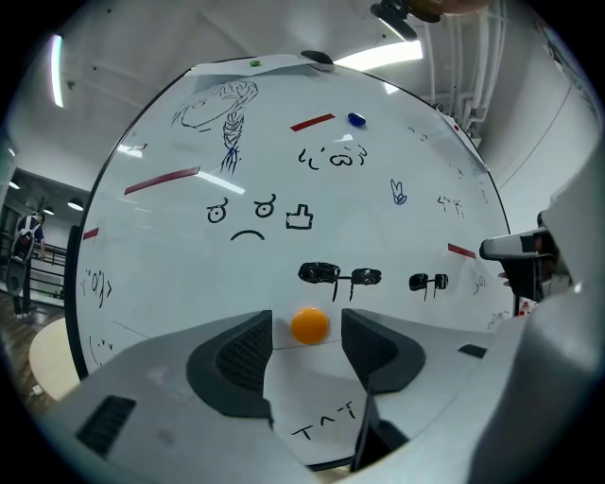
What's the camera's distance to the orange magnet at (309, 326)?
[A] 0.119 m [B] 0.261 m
[A] 0.119 m

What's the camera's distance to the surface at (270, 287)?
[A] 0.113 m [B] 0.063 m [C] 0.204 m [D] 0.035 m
[A] 0.113 m

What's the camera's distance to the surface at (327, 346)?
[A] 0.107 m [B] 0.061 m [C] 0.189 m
[A] 0.107 m

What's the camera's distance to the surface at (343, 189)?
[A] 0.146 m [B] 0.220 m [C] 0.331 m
[A] 0.146 m

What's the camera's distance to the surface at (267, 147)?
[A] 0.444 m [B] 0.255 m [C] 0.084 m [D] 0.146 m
[D] 0.146 m

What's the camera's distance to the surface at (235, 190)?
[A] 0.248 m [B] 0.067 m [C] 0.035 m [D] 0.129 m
[D] 0.129 m

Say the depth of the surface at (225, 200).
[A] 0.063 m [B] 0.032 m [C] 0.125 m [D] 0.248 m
[C] 0.125 m

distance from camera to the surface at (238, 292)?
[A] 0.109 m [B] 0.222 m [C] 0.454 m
[A] 0.109 m

